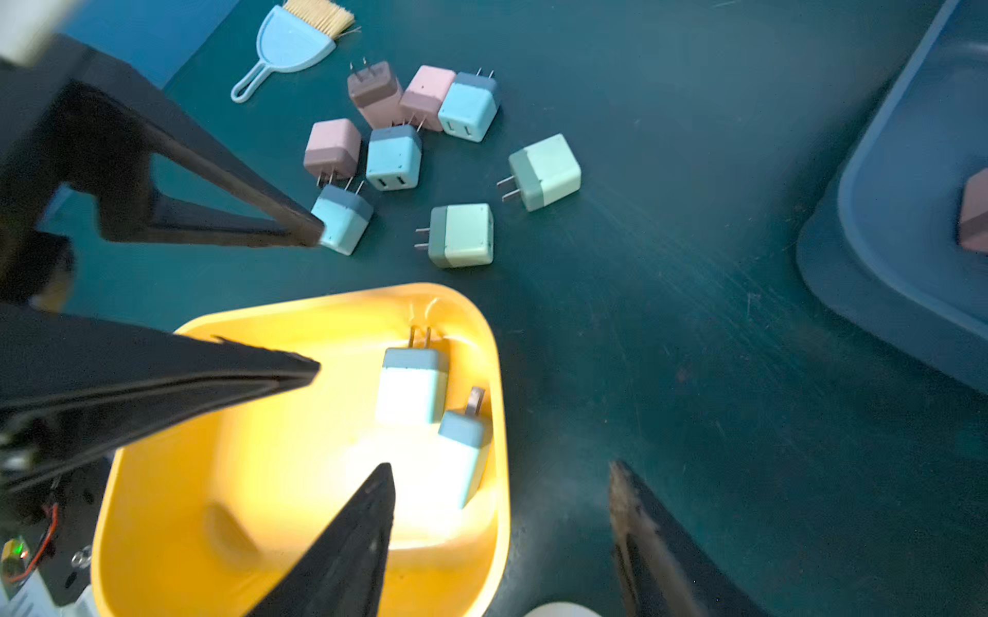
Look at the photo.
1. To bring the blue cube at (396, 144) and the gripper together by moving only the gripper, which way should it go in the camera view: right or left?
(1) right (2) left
(2)
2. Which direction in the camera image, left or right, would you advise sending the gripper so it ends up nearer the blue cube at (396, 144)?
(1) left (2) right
(1)
